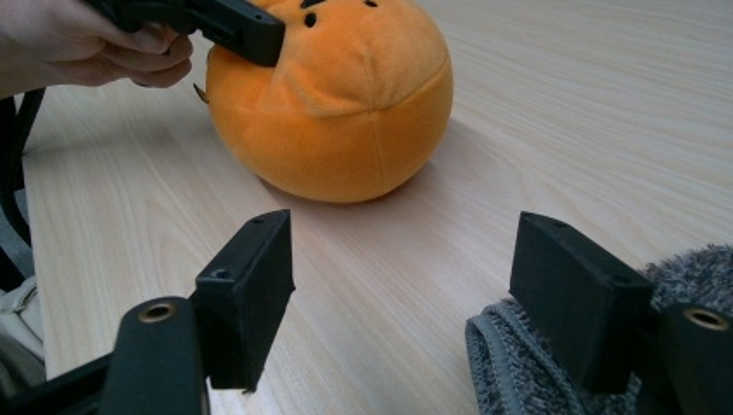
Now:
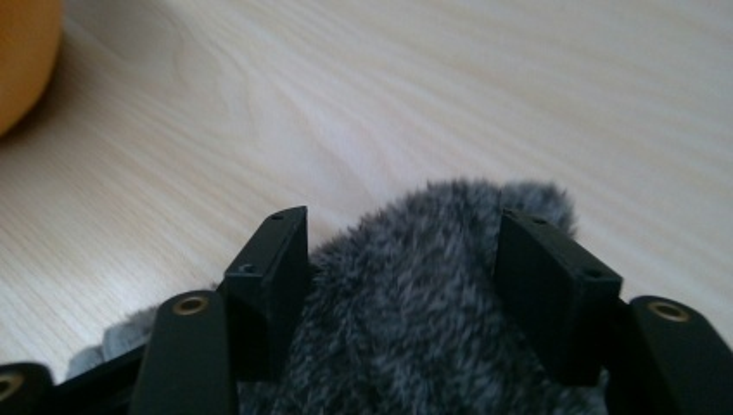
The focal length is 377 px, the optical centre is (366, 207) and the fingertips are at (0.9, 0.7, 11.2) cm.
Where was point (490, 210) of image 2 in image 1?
out of view
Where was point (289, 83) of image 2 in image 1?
[552, 178]
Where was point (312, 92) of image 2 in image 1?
[571, 184]
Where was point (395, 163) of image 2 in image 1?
[652, 236]
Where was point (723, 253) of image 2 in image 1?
out of view
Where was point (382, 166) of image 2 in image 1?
[642, 237]
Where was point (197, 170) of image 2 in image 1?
[495, 227]
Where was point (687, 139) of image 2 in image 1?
out of view
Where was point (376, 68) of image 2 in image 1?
[619, 171]
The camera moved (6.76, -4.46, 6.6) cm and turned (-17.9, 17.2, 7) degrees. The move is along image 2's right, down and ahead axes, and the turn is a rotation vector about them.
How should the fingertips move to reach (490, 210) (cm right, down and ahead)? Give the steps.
In image 1: out of view, so can't triangulate
Depth ≈ 10.7 cm
Right of the camera = (x - centre x) * depth / focal length = (490 - 366) * 10.7 / 377 = 3.5 cm
Down from the camera = (y - centre y) * depth / focal length = (210 - 207) * 10.7 / 377 = 0.1 cm
From the fingertips = (right, down, depth) - fingertips = (3.5, 0.1, 10.7) - (0.9, 0.7, 11.2) = (2.6, -0.6, -0.5) cm
Is that point where the fingertips would close? maybe
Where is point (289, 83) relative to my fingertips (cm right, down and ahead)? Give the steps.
In image 1: (552, 178)
Lens distortion: small
Without the rotation = (552, 178) rotated by (17.9, -17.2, -7) degrees = (423, 45)
Parallax in x = 423 - 289 = 134 px
Pixels from centre = 423 - 366 = 57 px
Depth = (focal length * move right - pixels from centre * move ahead) / parallax = (377 * 6.76 - 57 * 6.6) / 134 = (2548.52 - 376.2) / 134 = 2172.32 / 134 = 16.2 cm
Right of the camera = (x - centre x) * depth / focal length = (289 - 366) * 16.2 / 377 = -3.3 cm
Down from the camera = (y - centre y) * depth / focal length = (83 - 207) * 16.2 / 377 = -5.3 cm
From the fingertips = (right, down, depth) - fingertips = (-3.3, -5.3, 16.2) - (0.9, 0.7, 11.2) = (-4.2, -6.0, 5.0) cm
Is that point where the fingertips would close? no
